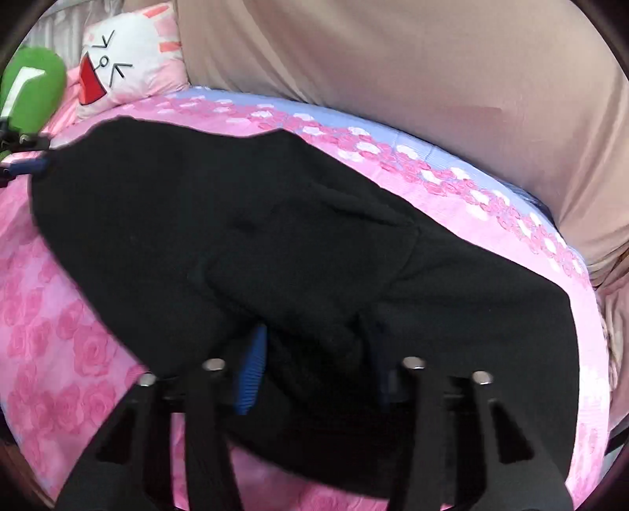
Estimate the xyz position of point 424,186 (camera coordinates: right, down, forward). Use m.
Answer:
(0.147, -0.090, 0.287)

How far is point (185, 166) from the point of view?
0.608 ft

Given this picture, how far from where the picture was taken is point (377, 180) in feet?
0.891

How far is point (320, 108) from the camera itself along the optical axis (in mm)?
435

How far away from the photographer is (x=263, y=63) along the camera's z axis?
0.412 meters

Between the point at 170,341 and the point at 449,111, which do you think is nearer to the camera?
the point at 170,341

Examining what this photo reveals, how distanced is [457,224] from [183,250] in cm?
27.3

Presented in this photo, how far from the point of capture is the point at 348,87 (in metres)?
0.382

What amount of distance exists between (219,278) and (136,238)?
75mm

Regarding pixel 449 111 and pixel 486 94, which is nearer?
pixel 486 94

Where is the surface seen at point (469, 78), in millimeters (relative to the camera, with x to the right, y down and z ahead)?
(248, -280, 241)

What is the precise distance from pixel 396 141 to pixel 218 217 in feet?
1.165

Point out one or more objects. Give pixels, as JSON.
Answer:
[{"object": "pink rose bedspread", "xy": [59, 346]}, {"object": "cat-face pillow", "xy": [130, 70]}]

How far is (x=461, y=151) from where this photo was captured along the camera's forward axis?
1.257 feet

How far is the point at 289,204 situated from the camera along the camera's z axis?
17.2cm

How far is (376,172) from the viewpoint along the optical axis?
0.286m

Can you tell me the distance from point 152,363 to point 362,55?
0.482 m

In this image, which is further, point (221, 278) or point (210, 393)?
point (221, 278)
